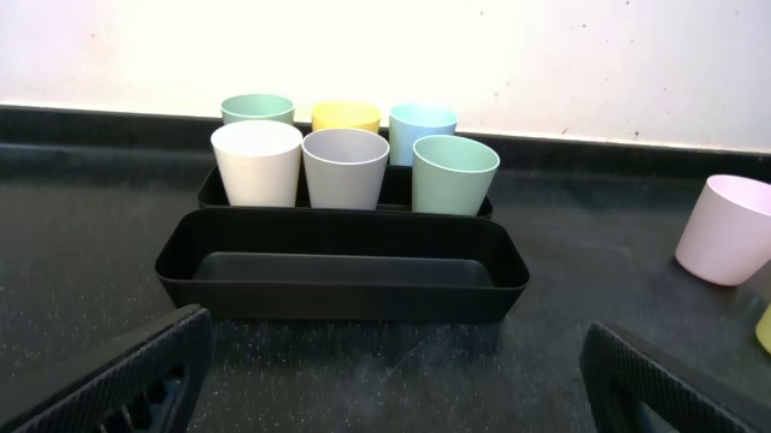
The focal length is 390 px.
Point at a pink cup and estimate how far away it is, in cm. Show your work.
Position in the image: (729, 229)
Edges: (712, 281), (752, 180)
Size in the image = √((752 − 712)² + (281 − 180)²) = 109 px
Actual size ≈ 10.6 cm
Distance from the camera = focal length × actual size / size in the image = 390 × 10.6 / 109 = 37.9 cm
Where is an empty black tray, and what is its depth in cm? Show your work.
Position in the image: (343, 295)
Edges: (157, 262), (525, 267)
Size in the image = √((525 − 157)² + (267 − 262)²) = 368 px
Actual size ≈ 27.2 cm
Distance from the camera = focal length × actual size / size in the image = 390 × 27.2 / 368 = 28.8 cm
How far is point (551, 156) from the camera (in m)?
0.549
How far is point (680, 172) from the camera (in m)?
0.574
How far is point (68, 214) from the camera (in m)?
0.380
